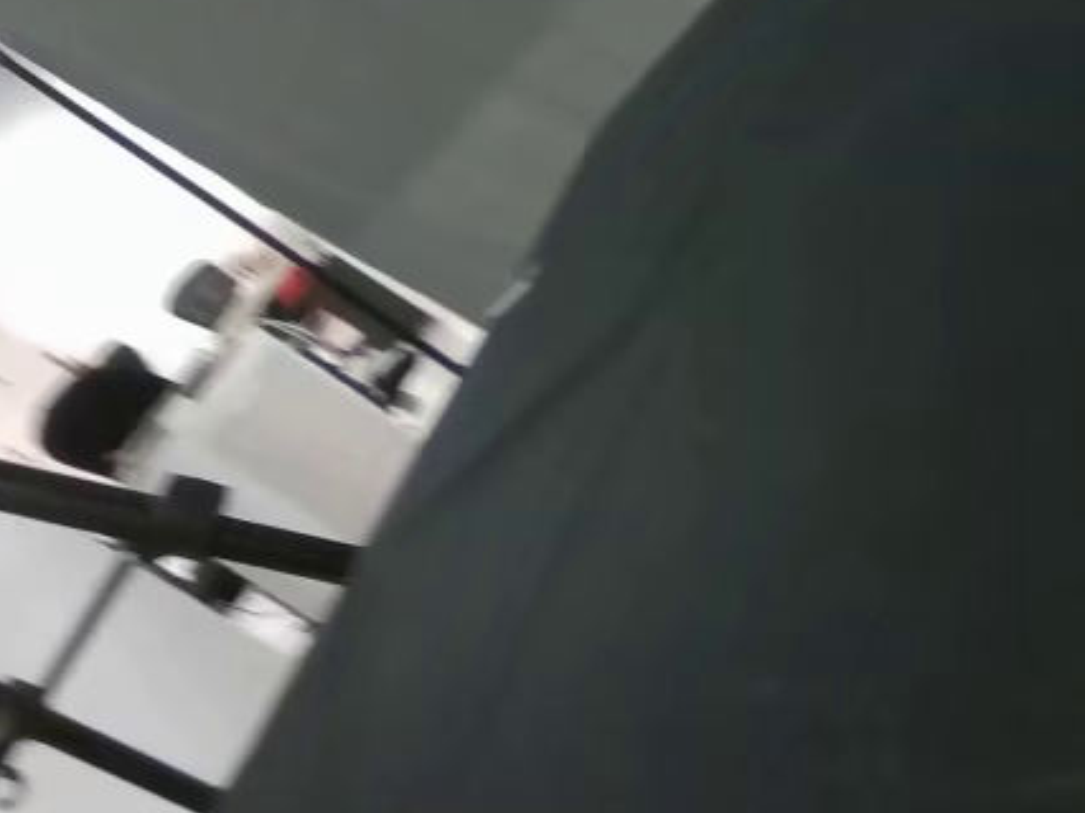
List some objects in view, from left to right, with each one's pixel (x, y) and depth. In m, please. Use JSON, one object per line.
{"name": "black office chair", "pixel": [92, 420], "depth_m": 3.360}
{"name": "white desk", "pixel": [296, 448], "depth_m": 2.634}

